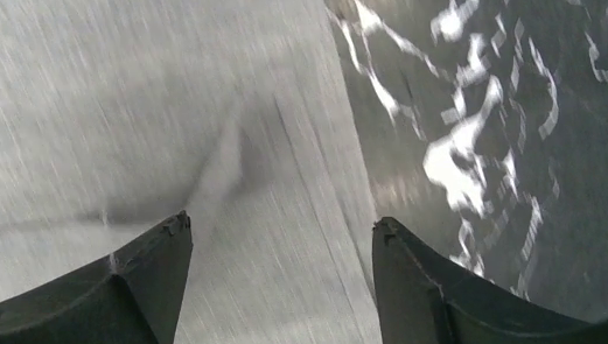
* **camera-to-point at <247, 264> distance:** 22 cm.
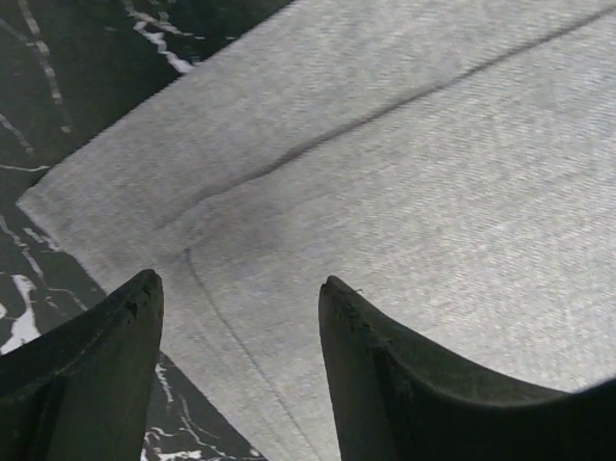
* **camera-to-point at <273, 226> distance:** 17 cm.
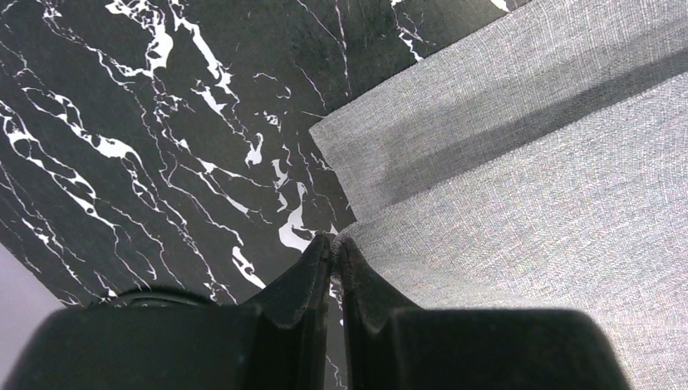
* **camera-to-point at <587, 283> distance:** 20 cm.
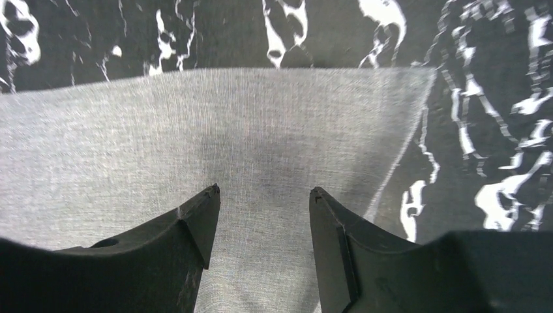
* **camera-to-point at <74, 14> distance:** 17 cm.
